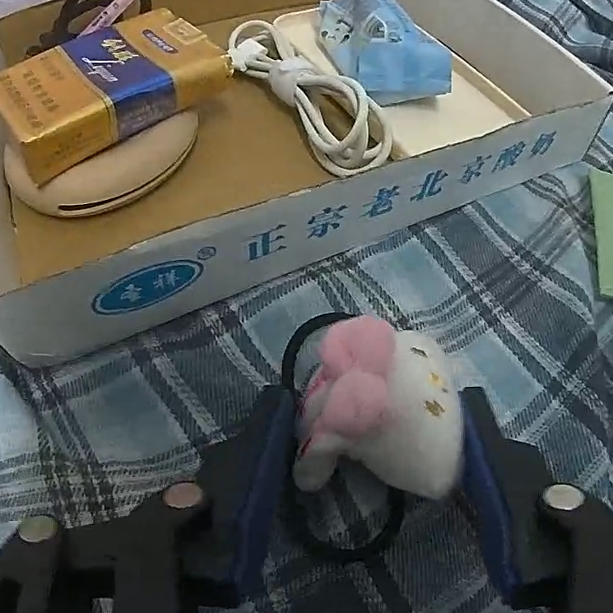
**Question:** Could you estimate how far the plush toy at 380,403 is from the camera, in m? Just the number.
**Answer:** 0.101

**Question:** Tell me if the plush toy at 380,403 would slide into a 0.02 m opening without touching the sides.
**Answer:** No

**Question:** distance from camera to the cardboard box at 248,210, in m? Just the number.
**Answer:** 0.123

